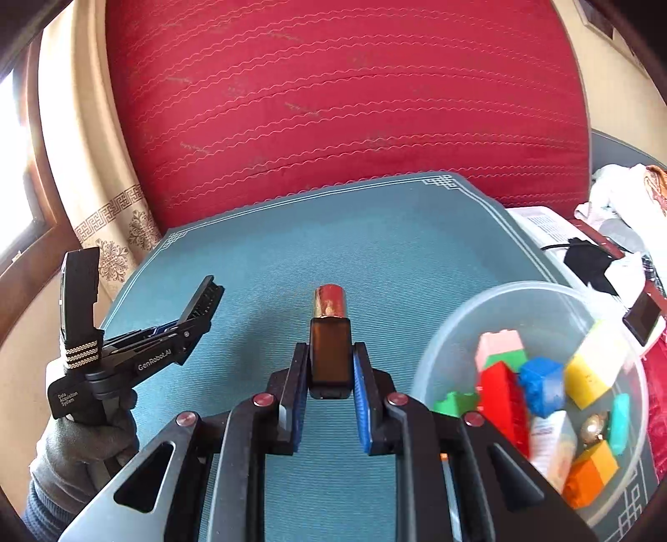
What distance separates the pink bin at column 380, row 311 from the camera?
not in the image
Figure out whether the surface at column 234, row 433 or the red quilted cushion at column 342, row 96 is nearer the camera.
the surface at column 234, row 433
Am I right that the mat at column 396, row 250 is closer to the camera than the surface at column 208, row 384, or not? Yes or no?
no
